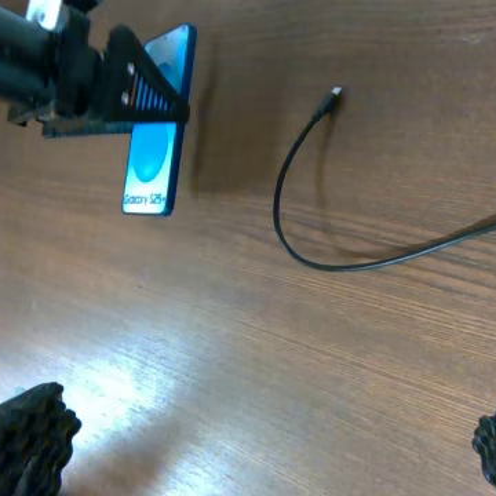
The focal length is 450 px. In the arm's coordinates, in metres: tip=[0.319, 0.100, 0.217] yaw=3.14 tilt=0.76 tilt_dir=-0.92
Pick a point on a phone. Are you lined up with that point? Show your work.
Phone: at (156, 138)
Spot straight below the gripper: (459, 346)
Offset right in the picture ≈ -0.222 m
Offset up in the picture ≈ 0.165 m
Picture right, in the arm's axes = (cos(yaw), sin(yaw)) = (cos(3.14), sin(3.14)) = (-1.000, 0.002)
Picture up, in the arm's axes = (-sin(yaw), cos(yaw)) = (-0.002, -1.000)
Move = offset right × picture right + offset up × picture up = -0.222 × (-1.000, 0.002) + 0.165 × (-0.002, -1.000) = (0.222, -0.165) m
Goal = tip + move = (0.319, 0.100) + (0.222, -0.165) = (0.541, -0.065) m
Length of the move = √(0.222² + (-0.165)²) = 0.277 m
Lined up (within 0.02 m)? 0.277 ≥ 0.02, so no
